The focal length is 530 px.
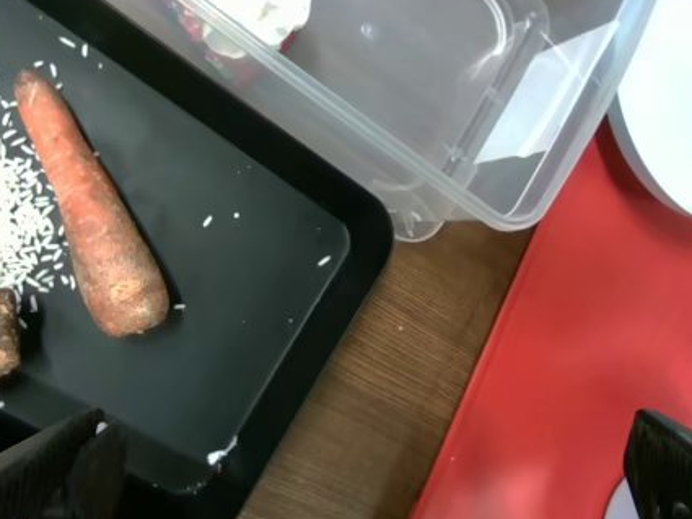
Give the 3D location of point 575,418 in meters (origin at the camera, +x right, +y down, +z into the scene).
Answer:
(0.153, 0.107, 0.346)

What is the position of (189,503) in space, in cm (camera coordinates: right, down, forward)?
(-7.8, 12.1, 26.8)

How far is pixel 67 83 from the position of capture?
26.0cm

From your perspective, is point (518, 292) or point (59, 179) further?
point (518, 292)

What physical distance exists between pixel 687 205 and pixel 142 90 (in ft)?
1.13

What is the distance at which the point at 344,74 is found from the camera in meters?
0.30

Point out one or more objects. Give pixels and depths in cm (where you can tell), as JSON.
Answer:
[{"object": "clear tub", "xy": [503, 103]}, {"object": "black tray", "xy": [275, 329], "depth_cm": 28.8}]

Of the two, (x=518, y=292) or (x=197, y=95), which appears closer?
(x=197, y=95)

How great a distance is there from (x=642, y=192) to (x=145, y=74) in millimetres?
332

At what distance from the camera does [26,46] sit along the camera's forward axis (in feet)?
0.84

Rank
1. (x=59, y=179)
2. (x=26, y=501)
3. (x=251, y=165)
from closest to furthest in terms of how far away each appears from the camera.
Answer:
(x=26, y=501) < (x=59, y=179) < (x=251, y=165)

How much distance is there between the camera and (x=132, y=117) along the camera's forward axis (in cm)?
26.8

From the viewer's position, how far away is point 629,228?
363 mm

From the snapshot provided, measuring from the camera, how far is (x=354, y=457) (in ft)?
0.99

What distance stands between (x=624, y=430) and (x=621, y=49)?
25.7cm

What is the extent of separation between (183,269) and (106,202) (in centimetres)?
5.1

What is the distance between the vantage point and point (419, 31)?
31.5 cm

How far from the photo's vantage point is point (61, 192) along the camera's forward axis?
239mm
